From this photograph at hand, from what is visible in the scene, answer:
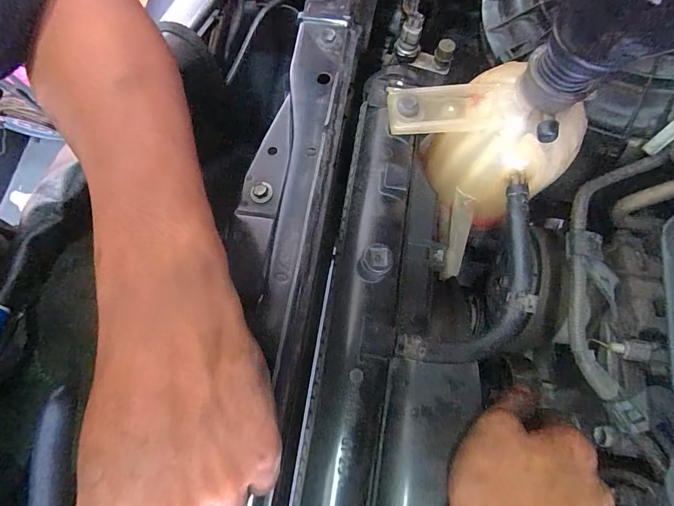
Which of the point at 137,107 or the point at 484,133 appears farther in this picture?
the point at 484,133

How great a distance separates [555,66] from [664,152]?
0.157 m

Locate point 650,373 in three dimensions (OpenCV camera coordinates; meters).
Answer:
(0.230, 0.089, 0.271)

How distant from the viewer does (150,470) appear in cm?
13.8

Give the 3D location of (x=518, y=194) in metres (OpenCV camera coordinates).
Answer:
(0.127, -0.040, 0.257)

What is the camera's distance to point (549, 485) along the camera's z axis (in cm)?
19.9

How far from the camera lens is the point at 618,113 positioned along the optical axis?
32.2 cm

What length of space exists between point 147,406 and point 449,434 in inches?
7.55

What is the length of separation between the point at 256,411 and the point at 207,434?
2.1 cm

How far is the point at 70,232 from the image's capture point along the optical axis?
252 mm

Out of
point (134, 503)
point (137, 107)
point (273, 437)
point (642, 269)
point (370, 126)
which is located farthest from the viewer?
point (642, 269)

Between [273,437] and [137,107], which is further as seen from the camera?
[137,107]

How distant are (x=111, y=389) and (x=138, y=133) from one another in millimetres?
130

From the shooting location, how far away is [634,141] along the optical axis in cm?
31.6

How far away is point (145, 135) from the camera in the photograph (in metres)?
0.198

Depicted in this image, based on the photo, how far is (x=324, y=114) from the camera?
256mm

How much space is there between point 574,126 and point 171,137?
0.849 feet

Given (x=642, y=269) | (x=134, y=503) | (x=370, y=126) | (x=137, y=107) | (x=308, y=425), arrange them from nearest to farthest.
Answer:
(x=134, y=503) → (x=137, y=107) → (x=308, y=425) → (x=370, y=126) → (x=642, y=269)

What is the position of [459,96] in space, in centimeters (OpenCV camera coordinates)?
(8.7, -11.1, 26.3)

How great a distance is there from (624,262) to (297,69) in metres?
0.317

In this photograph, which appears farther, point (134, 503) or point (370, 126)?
point (370, 126)

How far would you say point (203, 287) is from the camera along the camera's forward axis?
161 millimetres

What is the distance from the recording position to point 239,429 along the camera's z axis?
154mm
